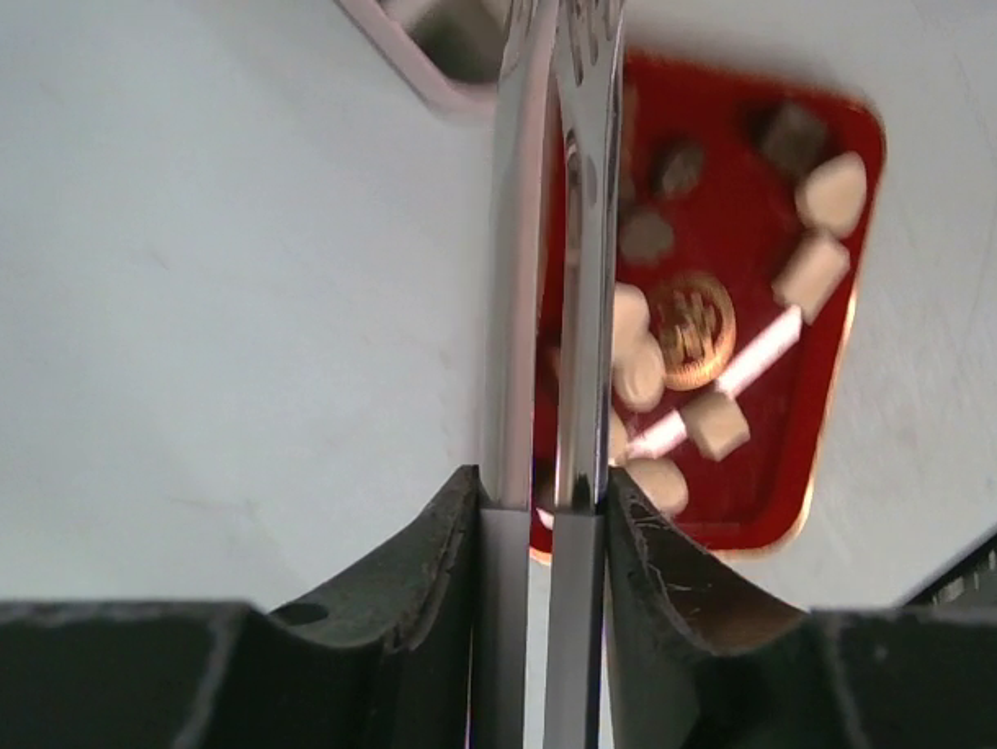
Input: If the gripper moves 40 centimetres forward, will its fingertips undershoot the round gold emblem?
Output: No
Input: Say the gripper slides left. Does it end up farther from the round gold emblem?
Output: Yes
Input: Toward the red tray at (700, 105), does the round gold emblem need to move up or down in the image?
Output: Up
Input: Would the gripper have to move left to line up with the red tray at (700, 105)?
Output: No
